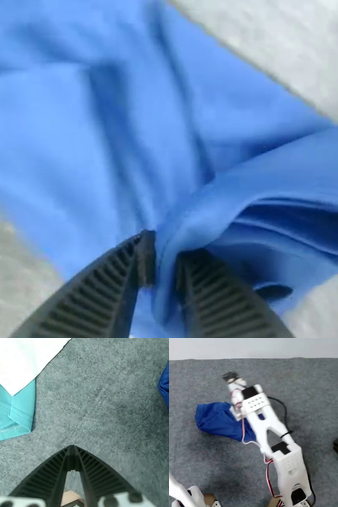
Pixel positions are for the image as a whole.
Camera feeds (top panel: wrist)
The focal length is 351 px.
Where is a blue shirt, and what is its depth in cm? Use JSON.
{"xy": [256, 209], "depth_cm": 15.1}
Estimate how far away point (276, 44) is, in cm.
16.1
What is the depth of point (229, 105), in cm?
15.9
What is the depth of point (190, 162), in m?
0.16
